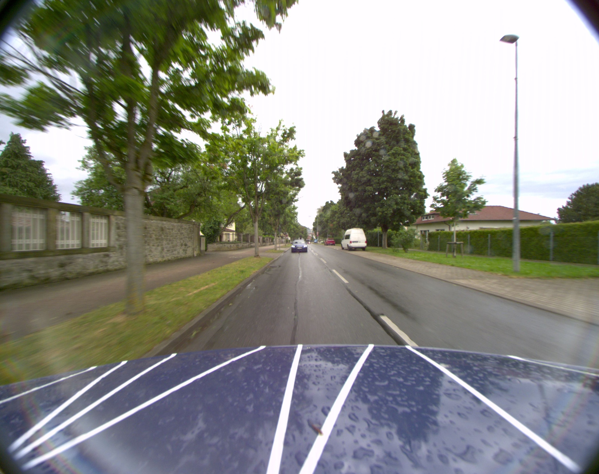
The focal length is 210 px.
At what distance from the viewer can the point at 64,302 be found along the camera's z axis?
4.91m

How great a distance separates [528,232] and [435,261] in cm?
615

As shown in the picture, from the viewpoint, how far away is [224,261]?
13.3 metres

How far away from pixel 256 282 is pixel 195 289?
2.46 metres

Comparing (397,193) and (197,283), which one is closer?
(197,283)

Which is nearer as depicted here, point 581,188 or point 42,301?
point 42,301

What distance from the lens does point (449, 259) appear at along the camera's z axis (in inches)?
510

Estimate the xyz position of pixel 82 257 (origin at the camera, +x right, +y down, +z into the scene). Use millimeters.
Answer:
(-7329, 620, 7062)

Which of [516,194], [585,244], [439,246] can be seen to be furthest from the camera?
[439,246]

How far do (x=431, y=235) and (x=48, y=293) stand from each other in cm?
2648

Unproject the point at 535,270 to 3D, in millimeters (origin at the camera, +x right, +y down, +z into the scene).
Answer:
(9418, 1258, 8439)

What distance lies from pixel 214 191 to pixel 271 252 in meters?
9.56

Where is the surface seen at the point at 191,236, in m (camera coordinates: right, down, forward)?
(-7.35, -0.21, 14.23)

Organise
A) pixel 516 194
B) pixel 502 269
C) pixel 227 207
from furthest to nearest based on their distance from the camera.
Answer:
pixel 227 207
pixel 502 269
pixel 516 194

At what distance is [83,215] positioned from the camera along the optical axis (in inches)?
279

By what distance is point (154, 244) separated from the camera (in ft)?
34.5

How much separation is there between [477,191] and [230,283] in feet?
45.5

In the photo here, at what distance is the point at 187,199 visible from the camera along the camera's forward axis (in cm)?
1574

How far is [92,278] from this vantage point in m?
7.41

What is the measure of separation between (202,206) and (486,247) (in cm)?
2189

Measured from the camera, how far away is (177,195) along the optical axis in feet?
48.1

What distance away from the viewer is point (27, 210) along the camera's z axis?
5657 millimetres

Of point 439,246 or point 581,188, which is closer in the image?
point 439,246
